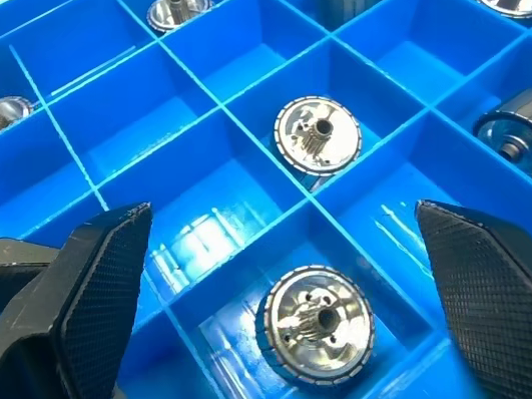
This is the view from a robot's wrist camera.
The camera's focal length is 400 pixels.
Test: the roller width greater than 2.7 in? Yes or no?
no
